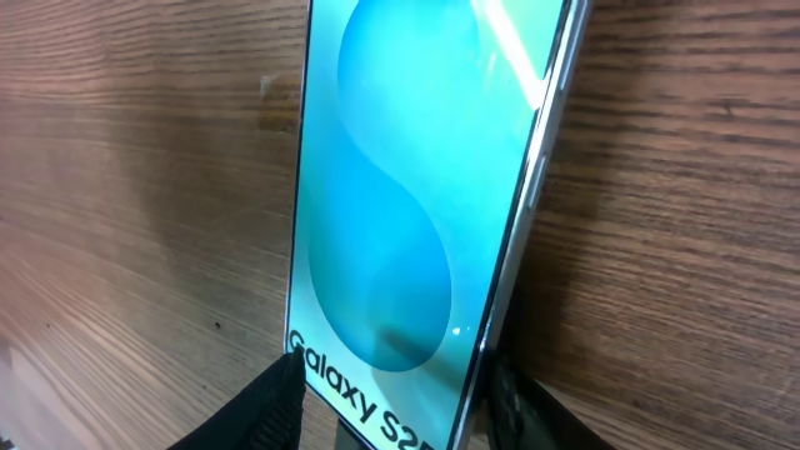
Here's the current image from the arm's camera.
sideways offset the phone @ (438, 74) vs gripper
Report lengths in cm. Count right as positive. Answer: +0.8
What depth does the camera see the phone at? Report lengths in cm. Answer: 7.9
